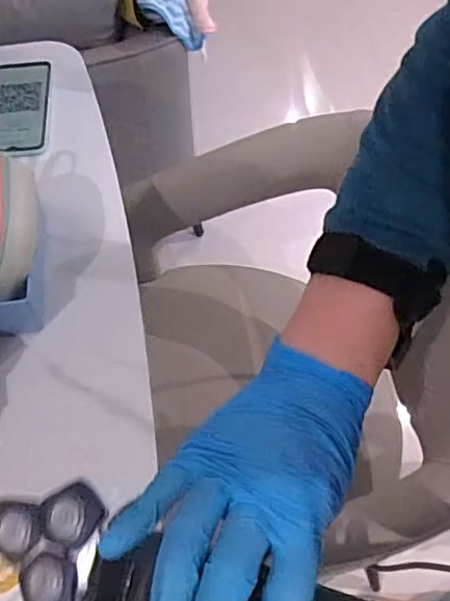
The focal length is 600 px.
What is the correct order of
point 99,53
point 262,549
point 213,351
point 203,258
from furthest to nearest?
point 203,258, point 99,53, point 213,351, point 262,549

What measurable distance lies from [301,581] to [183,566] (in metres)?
0.049

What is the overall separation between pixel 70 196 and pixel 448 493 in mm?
468

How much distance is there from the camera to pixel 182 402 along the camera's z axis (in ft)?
2.744

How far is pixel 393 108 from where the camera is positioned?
12.57 inches

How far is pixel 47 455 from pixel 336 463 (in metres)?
0.305

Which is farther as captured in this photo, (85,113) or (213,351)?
(213,351)

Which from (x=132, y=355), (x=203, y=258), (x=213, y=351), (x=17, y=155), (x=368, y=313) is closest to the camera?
(x=368, y=313)

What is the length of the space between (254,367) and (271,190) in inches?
10.29

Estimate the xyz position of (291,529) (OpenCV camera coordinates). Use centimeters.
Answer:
(2.8, 9.7, 25.7)

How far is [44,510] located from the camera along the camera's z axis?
27.6 cm

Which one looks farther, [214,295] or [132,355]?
[214,295]

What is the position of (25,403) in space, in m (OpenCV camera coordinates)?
(-0.179, 0.092, 0.527)

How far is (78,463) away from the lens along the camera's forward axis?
499 mm

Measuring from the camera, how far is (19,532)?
28.1cm

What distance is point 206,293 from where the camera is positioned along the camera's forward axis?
0.916 meters

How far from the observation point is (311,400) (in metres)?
0.304

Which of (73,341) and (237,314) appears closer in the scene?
(73,341)

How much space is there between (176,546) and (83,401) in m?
0.291

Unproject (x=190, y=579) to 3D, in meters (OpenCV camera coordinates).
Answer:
(-0.015, 0.117, 0.252)

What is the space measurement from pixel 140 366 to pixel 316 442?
281 millimetres

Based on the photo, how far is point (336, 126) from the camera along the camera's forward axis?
714 mm

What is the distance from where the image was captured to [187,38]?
1018mm
